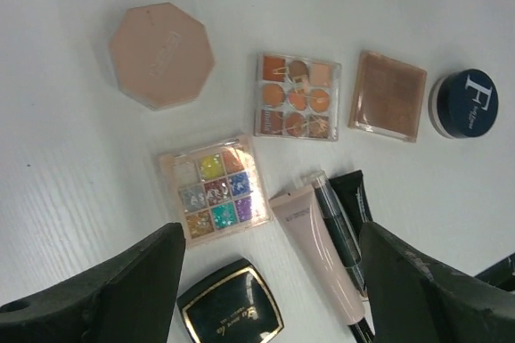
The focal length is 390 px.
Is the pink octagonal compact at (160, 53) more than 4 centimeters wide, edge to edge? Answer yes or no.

Yes.

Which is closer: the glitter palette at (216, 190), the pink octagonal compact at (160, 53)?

pink octagonal compact

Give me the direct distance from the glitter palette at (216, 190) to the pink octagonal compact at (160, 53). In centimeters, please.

10.2

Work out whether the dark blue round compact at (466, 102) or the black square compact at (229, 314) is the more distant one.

dark blue round compact

